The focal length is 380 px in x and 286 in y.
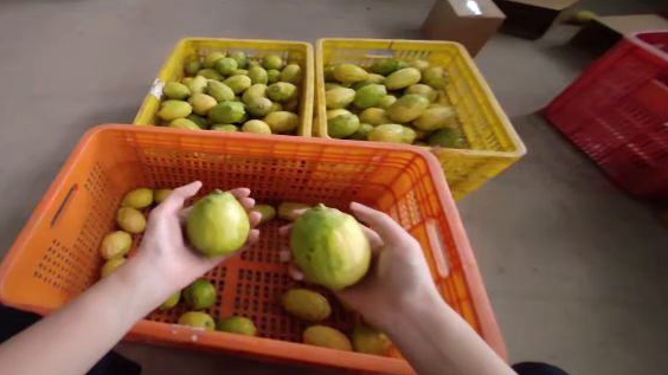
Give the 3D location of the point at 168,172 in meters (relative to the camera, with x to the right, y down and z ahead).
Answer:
(-0.339, -0.036, 0.747)

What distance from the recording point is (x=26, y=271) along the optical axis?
0.445 meters

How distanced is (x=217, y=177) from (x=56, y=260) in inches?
14.63

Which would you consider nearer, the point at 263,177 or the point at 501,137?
the point at 263,177

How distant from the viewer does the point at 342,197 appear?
0.878 metres

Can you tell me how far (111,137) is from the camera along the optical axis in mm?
600

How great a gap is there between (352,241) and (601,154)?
124.0cm

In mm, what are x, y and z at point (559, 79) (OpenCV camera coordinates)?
(821, -570, 1789)

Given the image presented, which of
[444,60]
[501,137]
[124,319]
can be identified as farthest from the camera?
[444,60]

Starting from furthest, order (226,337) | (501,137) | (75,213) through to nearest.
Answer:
(501,137), (75,213), (226,337)

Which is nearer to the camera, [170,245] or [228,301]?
[170,245]

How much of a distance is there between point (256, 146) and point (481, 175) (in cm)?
47.6

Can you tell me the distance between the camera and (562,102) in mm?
1361

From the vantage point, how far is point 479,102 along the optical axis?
0.962m

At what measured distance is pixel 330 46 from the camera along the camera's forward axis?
98.5cm

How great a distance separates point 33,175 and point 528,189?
1213 millimetres

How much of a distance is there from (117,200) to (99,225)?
86mm

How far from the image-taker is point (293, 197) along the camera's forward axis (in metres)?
0.865

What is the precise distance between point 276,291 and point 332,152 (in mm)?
380

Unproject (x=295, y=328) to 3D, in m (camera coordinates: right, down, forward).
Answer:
(-0.075, 0.340, 0.750)

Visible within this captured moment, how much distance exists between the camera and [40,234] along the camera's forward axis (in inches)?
18.30

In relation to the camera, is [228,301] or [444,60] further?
[444,60]

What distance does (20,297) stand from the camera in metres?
0.429
